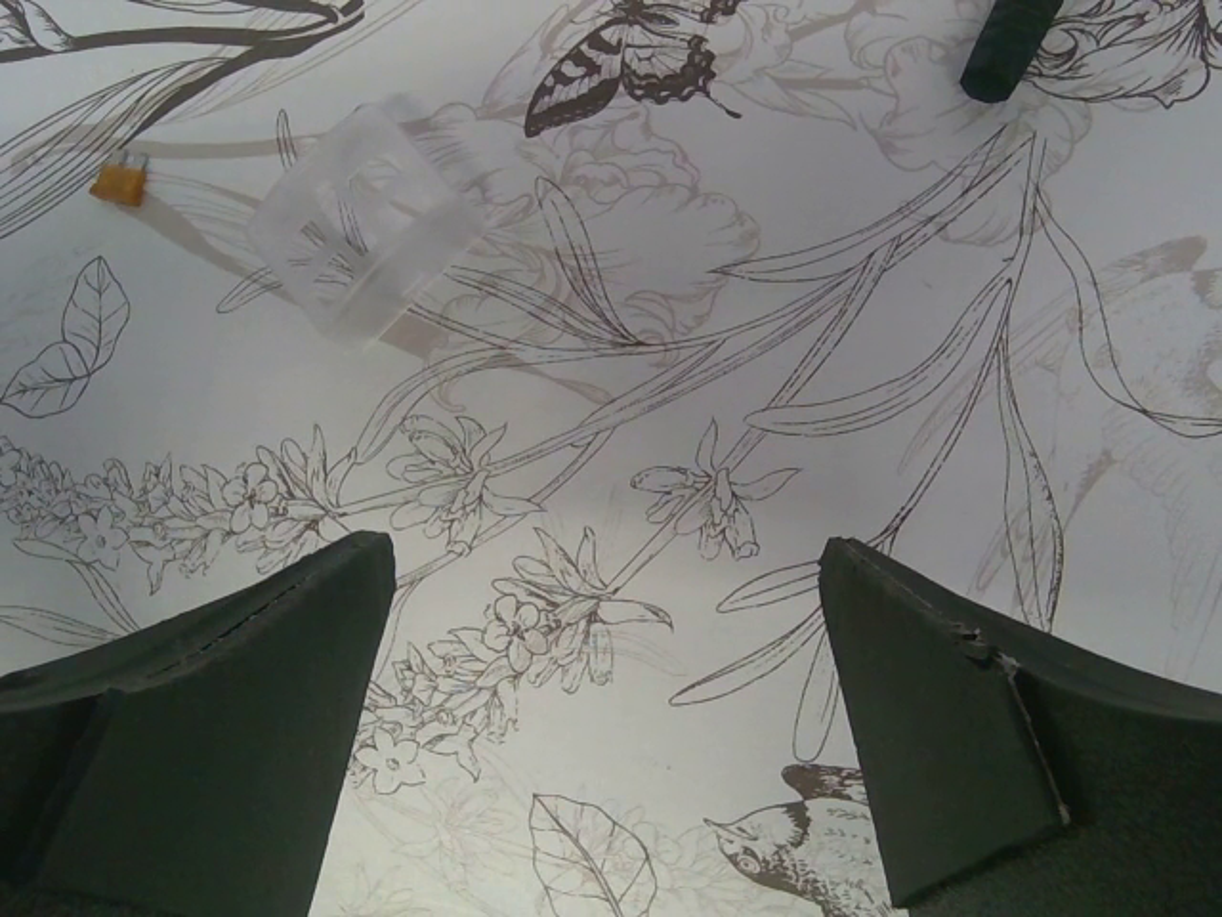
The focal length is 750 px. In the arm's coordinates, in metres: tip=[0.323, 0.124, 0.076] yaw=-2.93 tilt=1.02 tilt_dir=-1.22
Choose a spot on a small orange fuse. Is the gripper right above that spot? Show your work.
Small orange fuse: pixel (121, 182)
Going straight down, the gripper lands at: (651, 554)
Gap right in the picture: about -0.191 m
Gap up in the picture: about 0.132 m
Picture right, in the arm's axes = (cos(yaw), sin(yaw)) = (cos(-2.93), sin(-2.93)) = (-0.978, -0.210)
Picture up, in the arm's axes = (-sin(yaw), cos(yaw)) = (0.210, -0.978)
Move = gap right * picture right + gap up * picture up = -0.191 * (-0.978, -0.210) + 0.132 * (0.210, -0.978) = (0.215, -0.089) m
Goal = tip + move = (0.323, 0.124) + (0.215, -0.089) = (0.538, 0.035) m
Length of the move = sqrt(0.215^2 + (-0.089)^2) = 0.233 m
Lined up (within 0.02 m)? 0.233 >= 0.02, so no
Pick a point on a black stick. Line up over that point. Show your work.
Black stick: pixel (1007, 46)
Going straight down, the gripper lands at: (651, 554)
Gap right in the picture: about 0.098 m
Gap up in the picture: about 0.129 m
Picture right, in the arm's axes = (cos(yaw), sin(yaw)) = (cos(-2.93), sin(-2.93)) = (-0.978, -0.210)
Picture up, in the arm's axes = (-sin(yaw), cos(yaw)) = (0.210, -0.978)
Move = gap right * picture right + gap up * picture up = 0.098 * (-0.978, -0.210) + 0.129 * (0.210, -0.978) = (-0.069, -0.147) m
Goal = tip + move = (0.323, 0.124) + (-0.069, -0.147) = (0.254, -0.023) m
Length of the move = sqrt((-0.069)^2 + (-0.147)^2) = 0.162 m
Already lined up (within 0.02 m)? 0.162 >= 0.02, so no
